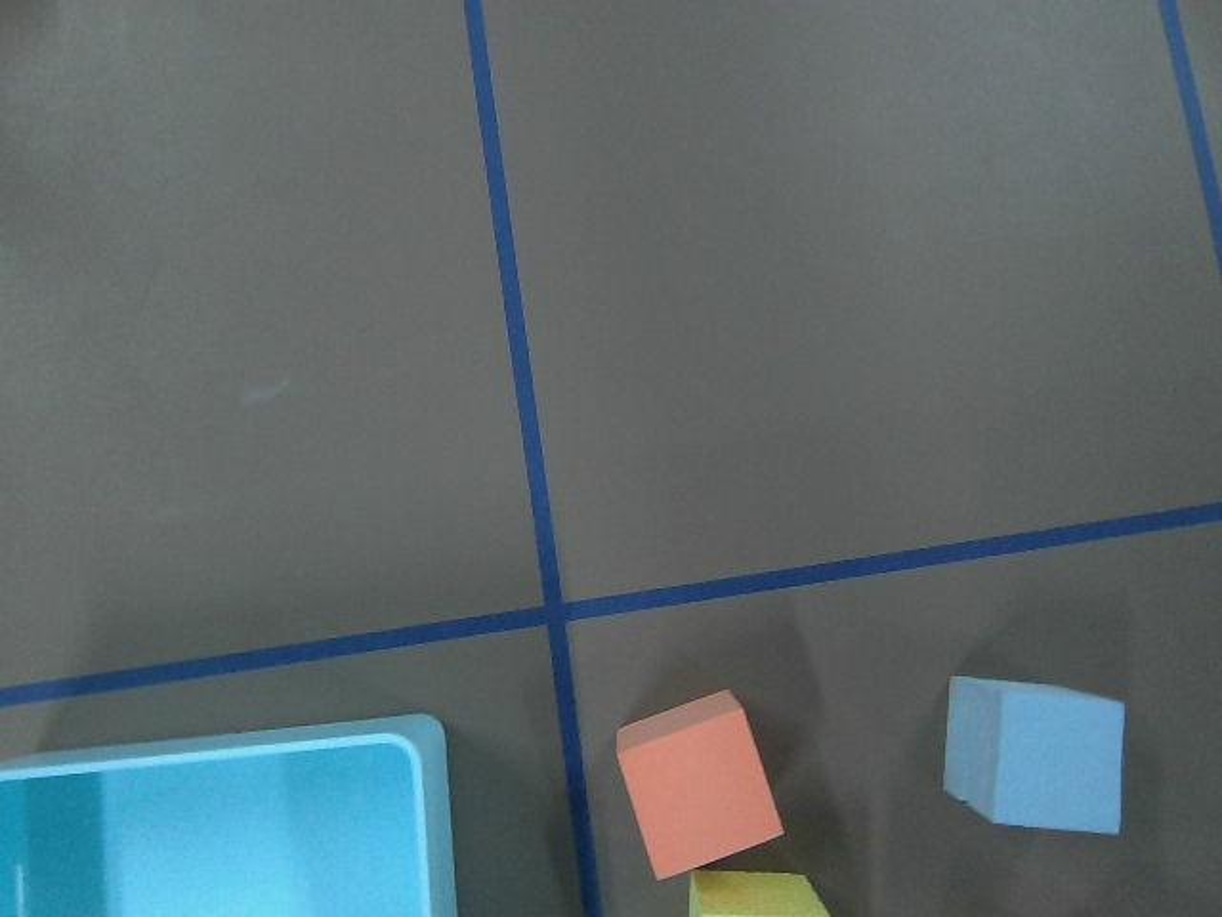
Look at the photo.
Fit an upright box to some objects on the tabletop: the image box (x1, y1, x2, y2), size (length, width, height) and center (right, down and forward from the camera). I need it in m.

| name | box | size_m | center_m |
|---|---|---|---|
| light blue cube | [943, 676, 1125, 835] | [0.063, 0.062, 0.066] | [0.206, 0.142, 0.440] |
| red cube | [617, 692, 783, 879] | [0.066, 0.063, 0.061] | [0.041, 0.156, 0.440] |

